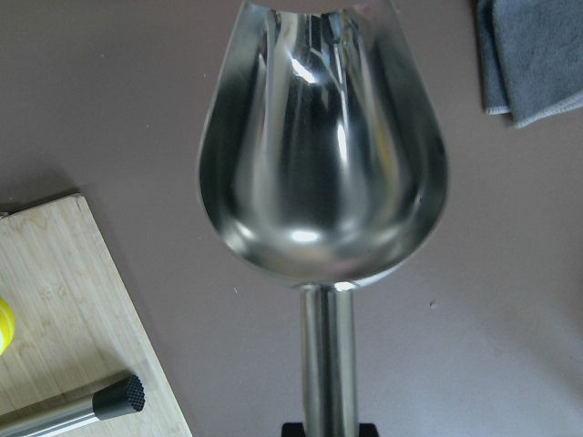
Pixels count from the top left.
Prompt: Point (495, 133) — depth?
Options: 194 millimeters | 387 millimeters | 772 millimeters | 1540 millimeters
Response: 387 millimeters

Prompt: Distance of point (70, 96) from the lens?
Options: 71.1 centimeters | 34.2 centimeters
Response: 34.2 centimeters

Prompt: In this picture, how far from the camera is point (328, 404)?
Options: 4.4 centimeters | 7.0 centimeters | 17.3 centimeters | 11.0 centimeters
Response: 11.0 centimeters

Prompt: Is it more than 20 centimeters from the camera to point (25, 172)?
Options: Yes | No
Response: Yes

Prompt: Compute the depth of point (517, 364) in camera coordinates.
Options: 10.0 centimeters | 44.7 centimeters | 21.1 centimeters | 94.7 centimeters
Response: 44.7 centimeters

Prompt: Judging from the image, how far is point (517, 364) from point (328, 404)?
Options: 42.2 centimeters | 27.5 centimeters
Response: 42.2 centimeters

